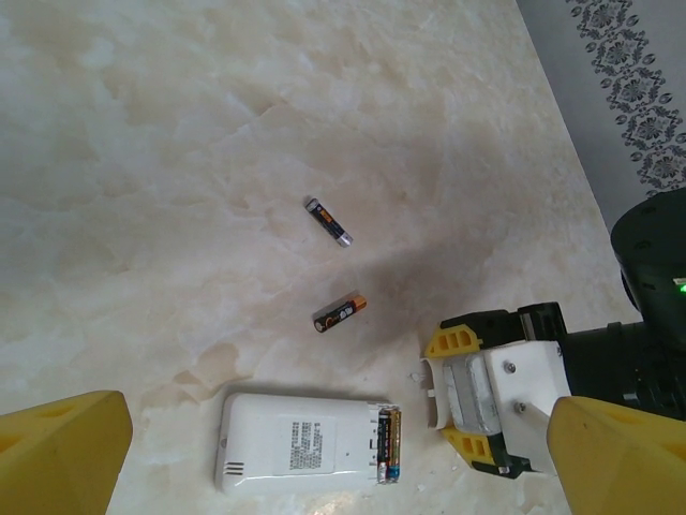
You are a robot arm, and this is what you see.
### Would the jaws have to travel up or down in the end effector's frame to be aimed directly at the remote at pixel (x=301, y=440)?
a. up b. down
b.

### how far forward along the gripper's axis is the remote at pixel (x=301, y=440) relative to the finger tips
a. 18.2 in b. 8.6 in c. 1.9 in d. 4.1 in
d.

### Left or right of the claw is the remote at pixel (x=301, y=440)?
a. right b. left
b.

